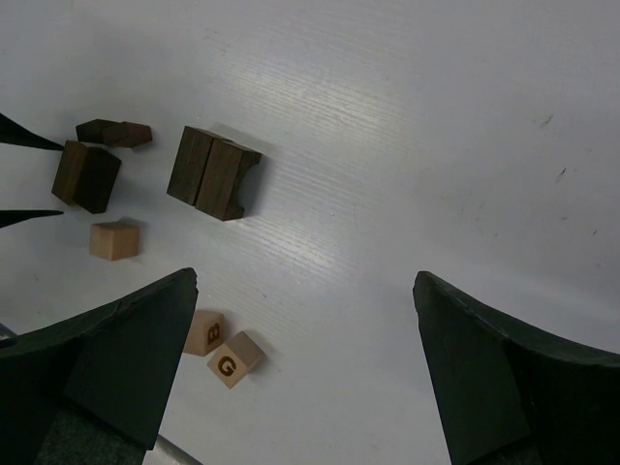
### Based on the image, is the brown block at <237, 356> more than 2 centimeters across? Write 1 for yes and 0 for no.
1

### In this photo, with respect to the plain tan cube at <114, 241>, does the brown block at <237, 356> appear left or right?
right

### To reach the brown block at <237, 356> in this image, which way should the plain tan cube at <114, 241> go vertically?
down

